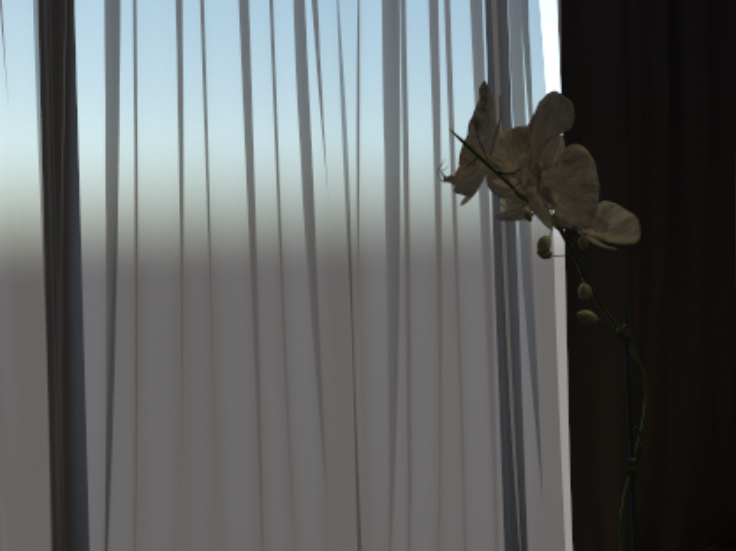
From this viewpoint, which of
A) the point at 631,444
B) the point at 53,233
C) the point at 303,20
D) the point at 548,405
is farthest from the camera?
the point at 548,405

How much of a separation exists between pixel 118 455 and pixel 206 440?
0.90ft

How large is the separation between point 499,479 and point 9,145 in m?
2.20

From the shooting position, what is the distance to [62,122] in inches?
147

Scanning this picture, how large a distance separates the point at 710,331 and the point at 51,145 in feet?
8.85

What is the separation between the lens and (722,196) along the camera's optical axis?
18.7 ft

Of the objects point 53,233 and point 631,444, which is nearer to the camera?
point 631,444

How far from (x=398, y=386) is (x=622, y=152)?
1.07 m

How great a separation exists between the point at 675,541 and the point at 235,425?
203 cm

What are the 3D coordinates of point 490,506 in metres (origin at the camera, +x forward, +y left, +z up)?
(5.01, -0.40, -0.74)

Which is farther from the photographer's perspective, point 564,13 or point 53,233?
point 564,13

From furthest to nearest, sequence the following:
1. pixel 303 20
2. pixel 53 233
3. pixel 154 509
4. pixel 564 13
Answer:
pixel 564 13 > pixel 303 20 > pixel 154 509 > pixel 53 233

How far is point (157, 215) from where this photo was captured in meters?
3.97

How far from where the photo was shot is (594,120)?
496 cm

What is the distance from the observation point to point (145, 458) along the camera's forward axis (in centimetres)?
395

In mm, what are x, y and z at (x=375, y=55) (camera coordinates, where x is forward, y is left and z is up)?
(4652, -26, 662)

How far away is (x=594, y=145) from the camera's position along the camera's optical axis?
4.95m

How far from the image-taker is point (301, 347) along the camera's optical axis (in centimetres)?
436

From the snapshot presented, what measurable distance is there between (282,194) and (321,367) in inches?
19.5

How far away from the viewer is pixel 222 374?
13.7ft

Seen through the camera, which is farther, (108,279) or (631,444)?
(108,279)

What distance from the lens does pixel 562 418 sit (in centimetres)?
554

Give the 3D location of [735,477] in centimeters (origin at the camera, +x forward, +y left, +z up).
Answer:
(579, -139, -77)
